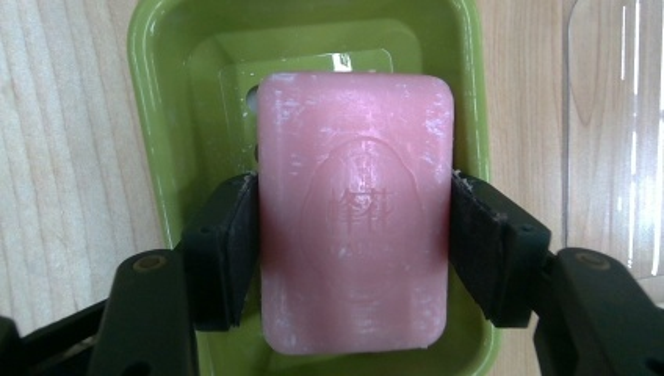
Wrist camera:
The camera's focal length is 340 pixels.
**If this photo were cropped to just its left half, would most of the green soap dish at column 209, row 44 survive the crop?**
Yes

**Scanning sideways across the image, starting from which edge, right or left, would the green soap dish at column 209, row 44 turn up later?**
Right

